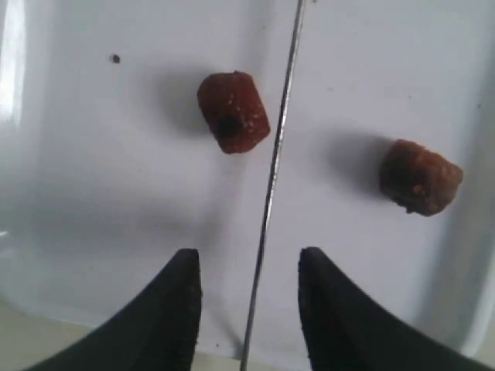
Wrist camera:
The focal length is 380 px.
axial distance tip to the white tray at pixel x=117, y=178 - 36 millimetres
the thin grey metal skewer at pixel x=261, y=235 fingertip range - 28 millimetres
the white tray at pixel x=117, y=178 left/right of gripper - left
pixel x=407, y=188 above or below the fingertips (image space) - above
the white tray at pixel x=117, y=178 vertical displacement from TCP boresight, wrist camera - 19 millimetres up
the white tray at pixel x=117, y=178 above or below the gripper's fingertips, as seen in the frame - above
